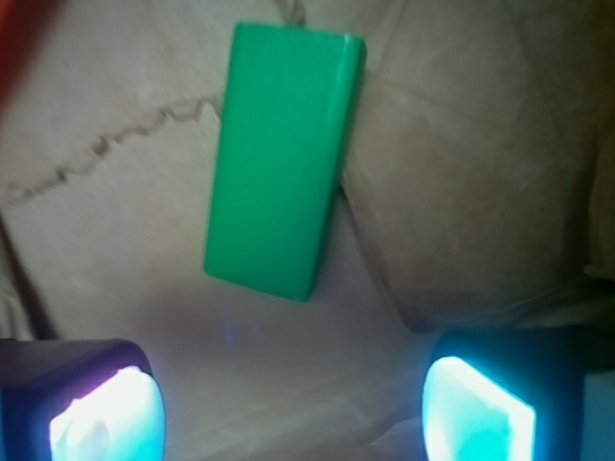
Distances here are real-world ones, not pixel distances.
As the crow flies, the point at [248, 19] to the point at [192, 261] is 6.8 cm.
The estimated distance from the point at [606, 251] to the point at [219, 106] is 11.1 cm.
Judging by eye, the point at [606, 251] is 9.9 cm from the camera.
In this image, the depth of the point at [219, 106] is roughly 9.9 cm.
